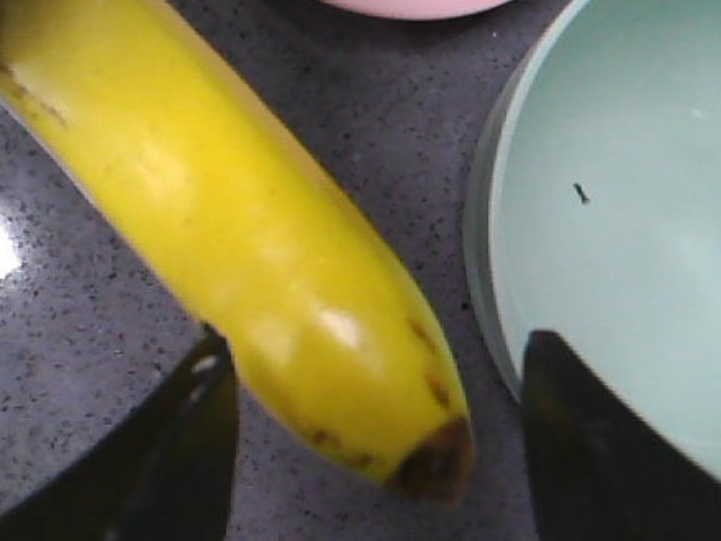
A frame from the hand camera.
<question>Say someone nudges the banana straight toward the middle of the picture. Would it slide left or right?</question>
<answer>right</answer>
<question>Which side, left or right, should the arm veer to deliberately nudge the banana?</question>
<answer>left</answer>
